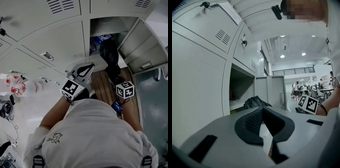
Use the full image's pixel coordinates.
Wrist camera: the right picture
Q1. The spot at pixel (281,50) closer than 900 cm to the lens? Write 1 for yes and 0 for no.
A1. 1

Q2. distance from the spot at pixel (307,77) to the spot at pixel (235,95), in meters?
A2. They're about 7.012 m apart.

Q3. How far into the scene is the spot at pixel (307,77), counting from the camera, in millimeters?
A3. Looks like 3945 mm.

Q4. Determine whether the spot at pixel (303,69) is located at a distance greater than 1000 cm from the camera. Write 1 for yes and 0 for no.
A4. 0

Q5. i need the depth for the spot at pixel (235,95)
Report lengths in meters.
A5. Somewhere near 0.568 m.

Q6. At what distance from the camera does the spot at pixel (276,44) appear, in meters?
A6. It's about 3.227 m away.

